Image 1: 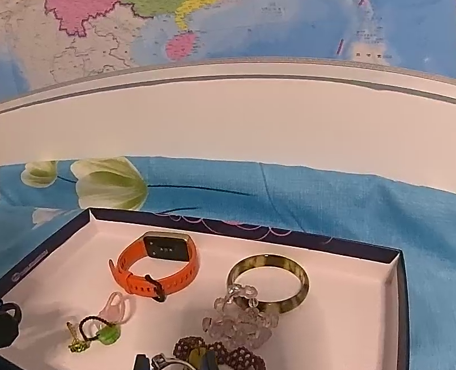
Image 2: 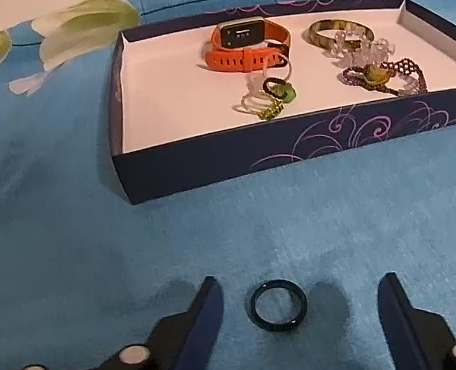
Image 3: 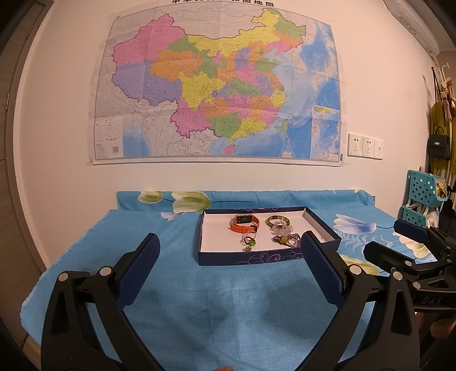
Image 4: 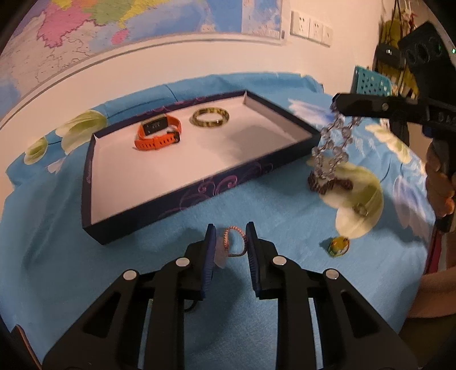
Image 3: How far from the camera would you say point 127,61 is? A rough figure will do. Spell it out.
Forty-two centimetres
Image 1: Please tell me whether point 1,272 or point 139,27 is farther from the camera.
Point 139,27
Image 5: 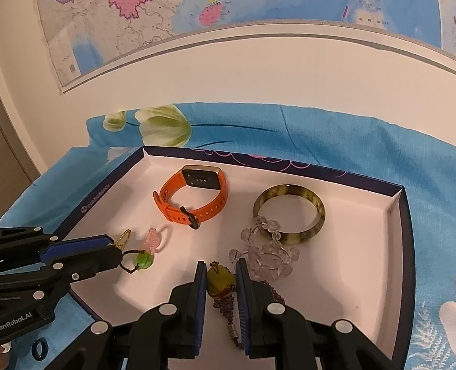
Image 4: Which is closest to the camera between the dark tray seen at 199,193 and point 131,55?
The dark tray seen at 199,193
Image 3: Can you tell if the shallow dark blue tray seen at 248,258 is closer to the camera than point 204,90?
Yes
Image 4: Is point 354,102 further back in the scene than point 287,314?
Yes
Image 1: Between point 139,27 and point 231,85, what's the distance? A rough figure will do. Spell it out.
Twelve centimetres
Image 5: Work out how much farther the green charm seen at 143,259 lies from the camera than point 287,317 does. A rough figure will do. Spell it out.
Nine centimetres
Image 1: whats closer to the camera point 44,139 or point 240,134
Point 240,134
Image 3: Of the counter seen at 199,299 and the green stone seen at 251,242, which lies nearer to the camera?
The counter
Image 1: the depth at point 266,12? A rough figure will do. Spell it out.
Thirty-one centimetres
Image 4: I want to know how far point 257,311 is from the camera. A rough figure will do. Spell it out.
Ten centimetres
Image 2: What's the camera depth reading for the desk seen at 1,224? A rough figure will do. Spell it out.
Eighteen centimetres
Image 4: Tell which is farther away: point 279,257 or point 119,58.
Point 119,58
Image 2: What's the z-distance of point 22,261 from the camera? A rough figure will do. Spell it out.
Sixteen centimetres
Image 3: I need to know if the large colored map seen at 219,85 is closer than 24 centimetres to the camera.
No
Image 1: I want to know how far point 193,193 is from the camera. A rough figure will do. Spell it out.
Thirty-nine centimetres
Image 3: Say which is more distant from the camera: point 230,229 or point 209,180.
Point 209,180
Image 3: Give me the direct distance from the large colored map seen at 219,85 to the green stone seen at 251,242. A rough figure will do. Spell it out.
Forty-four centimetres
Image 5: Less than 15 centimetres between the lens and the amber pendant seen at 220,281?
Yes
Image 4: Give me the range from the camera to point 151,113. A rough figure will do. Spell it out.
Twenty-five centimetres
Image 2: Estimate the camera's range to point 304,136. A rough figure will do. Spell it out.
Eighteen centimetres
